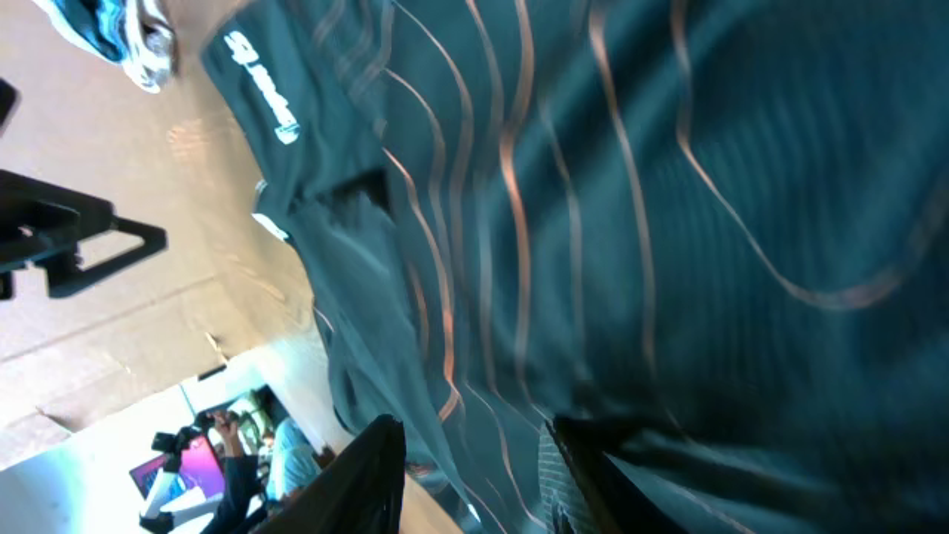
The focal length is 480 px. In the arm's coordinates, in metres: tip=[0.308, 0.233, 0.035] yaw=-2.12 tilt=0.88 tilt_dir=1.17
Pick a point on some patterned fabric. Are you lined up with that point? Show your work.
Patterned fabric: at (604, 198)
Where the gripper would land if lowered vertically: (556, 382)
Error right in the picture ≈ 0.001 m
Error up in the picture ≈ 0.044 m
Picture right, in the arm's axes = (cos(yaw), sin(yaw)) = (cos(-2.12), sin(-2.12)) = (-0.522, -0.853)
Picture up, in the arm's axes = (-sin(yaw), cos(yaw)) = (0.853, -0.522)
Move = error right · picture right + error up · picture up = 0.001 · (-0.522, -0.853) + 0.044 · (0.853, -0.522) = (0.037, -0.024) m
Target = tip + move = (0.308, 0.233) + (0.037, -0.024) = (0.345, 0.209) m
Distance to move = √(0.037² + (-0.024)²) = 0.044 m
Lined up (within 0.02 m)? 0.044 ≥ 0.02, so no
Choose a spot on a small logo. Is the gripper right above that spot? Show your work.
Small logo: at (245, 57)
Where the gripper would land if lowered vertically: (556, 382)
Error right in the picture ≈ -0.202 m
Error up in the picture ≈ 0.046 m
Picture right, in the arm's axes = (cos(yaw), sin(yaw)) = (cos(-2.12), sin(-2.12)) = (-0.522, -0.853)
Picture up, in the arm's axes = (-sin(yaw), cos(yaw)) = (0.853, -0.522)
Move = error right · picture right + error up · picture up = -0.202 · (-0.522, -0.853) + 0.046 · (0.853, -0.522) = (0.145, 0.148) m
Target = tip + move = (0.308, 0.233) + (0.145, 0.148) = (0.453, 0.381) m
Distance to move = √(0.145² + 0.148²) = 0.207 m
Lined up (within 0.02 m)? 0.207 ≥ 0.02, so no
